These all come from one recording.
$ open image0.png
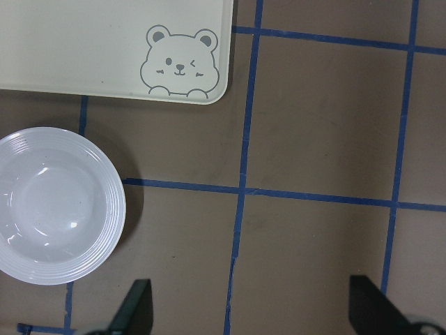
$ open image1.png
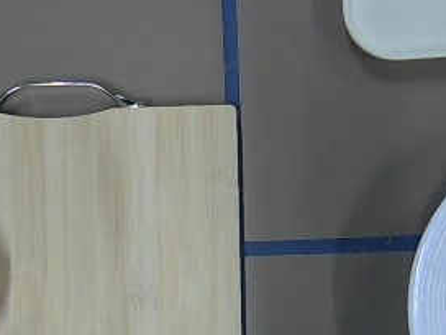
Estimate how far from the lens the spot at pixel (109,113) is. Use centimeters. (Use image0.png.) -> 48.1 cm
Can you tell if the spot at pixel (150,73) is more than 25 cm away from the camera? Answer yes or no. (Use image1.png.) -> Yes
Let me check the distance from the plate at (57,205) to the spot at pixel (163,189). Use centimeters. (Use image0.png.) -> 15.7 cm
